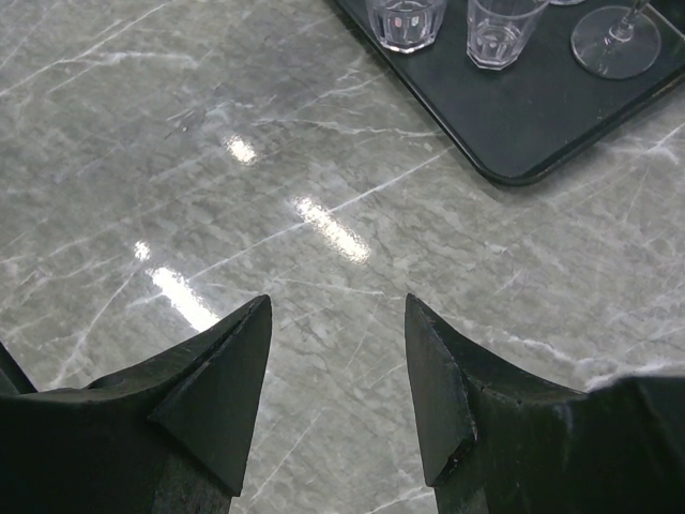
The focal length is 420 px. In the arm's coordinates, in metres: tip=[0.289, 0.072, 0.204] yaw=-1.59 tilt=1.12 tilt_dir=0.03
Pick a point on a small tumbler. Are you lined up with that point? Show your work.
Small tumbler: at (405, 26)
Going straight down, the gripper lands at: (374, 336)
Gap right in the image ≈ 0.033 m
Gap up in the image ≈ 0.269 m
Image right, in the arm's axes = (cos(yaw), sin(yaw)) = (cos(-1.59), sin(-1.59)) = (-0.019, -1.000)
Image up, in the arm's axes = (-sin(yaw), cos(yaw)) = (1.000, -0.019)
Move = gap right × image right + gap up × image up = 0.033 × (-0.019, -1.000) + 0.269 × (1.000, -0.019) = (0.268, -0.038) m
Target = tip + move = (0.289, 0.072) + (0.268, -0.038) = (0.557, 0.034) m
Length of the move = √(0.268² + (-0.038)²) = 0.271 m
Lined up (within 0.02 m)? 0.271 ≥ 0.02, so no
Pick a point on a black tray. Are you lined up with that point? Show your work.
Black tray: at (519, 120)
Going straight down, the gripper lands at: (374, 336)
Gap right in the image ≈ 0.129 m
Gap up in the image ≈ 0.182 m
Image right, in the arm's axes = (cos(yaw), sin(yaw)) = (cos(-1.59), sin(-1.59)) = (-0.019, -1.000)
Image up, in the arm's axes = (-sin(yaw), cos(yaw)) = (1.000, -0.019)
Move = gap right × image right + gap up × image up = 0.129 × (-0.019, -1.000) + 0.182 × (1.000, -0.019) = (0.180, -0.132) m
Target = tip + move = (0.289, 0.072) + (0.180, -0.132) = (0.469, -0.060) m
Length of the move = √(0.180² + (-0.132)²) = 0.223 m
Lined up (within 0.02 m)? 0.223 ≥ 0.02, so no
